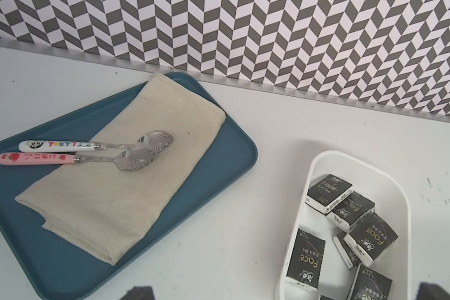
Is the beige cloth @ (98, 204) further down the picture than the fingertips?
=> No.
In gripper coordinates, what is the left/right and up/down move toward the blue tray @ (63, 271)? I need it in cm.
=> You'd move 23.1 centimeters left and 19.5 centimeters down.
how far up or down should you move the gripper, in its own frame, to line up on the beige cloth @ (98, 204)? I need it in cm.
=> Go 15.6 centimeters down.
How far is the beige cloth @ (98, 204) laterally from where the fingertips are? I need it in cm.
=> It comes to 21.1 centimeters left.
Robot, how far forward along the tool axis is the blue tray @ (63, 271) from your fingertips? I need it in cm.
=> That'd be 15.1 centimeters.
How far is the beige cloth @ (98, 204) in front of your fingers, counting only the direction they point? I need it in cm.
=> I'd say 21.2 centimeters.
